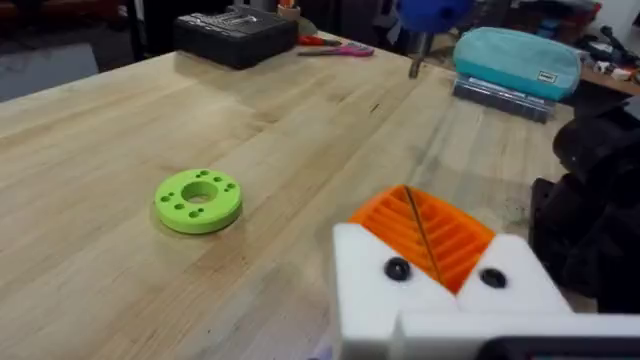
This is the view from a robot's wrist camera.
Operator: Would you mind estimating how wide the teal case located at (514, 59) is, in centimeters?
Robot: approx. 11.8 cm
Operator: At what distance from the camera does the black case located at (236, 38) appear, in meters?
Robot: approx. 0.674 m
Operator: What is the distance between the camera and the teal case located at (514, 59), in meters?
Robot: approx. 0.724 m
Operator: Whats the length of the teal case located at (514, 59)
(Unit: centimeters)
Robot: approx. 23.8 cm
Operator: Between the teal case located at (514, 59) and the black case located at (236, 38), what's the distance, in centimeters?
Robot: approx. 54.5 cm
